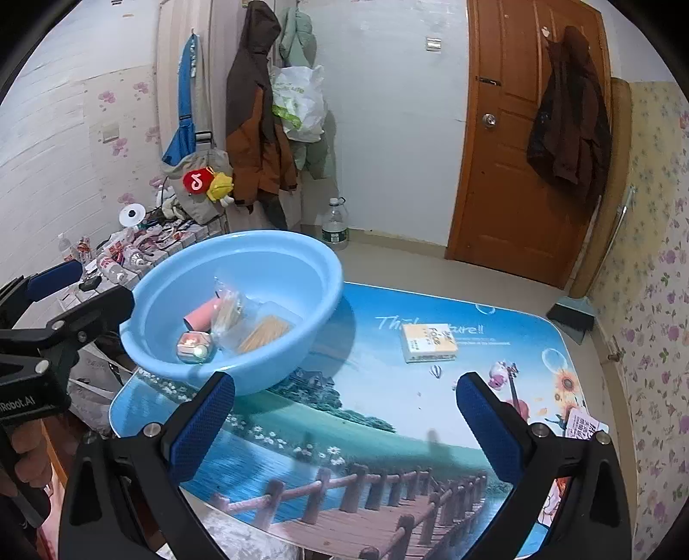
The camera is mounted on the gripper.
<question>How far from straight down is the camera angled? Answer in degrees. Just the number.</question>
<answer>57</answer>
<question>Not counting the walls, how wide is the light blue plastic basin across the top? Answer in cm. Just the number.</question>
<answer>24.4</answer>
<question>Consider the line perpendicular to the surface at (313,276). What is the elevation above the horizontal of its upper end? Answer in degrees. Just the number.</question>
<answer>25</answer>
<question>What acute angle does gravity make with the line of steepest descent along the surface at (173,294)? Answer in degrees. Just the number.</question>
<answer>19</answer>
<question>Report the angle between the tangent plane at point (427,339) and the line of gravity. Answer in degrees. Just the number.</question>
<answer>89</answer>
